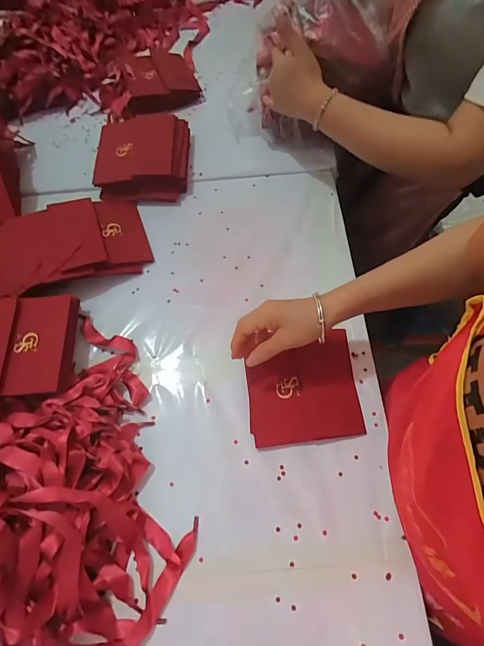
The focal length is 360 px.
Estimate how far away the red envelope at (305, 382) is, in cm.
46.9
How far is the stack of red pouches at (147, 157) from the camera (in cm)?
62.6
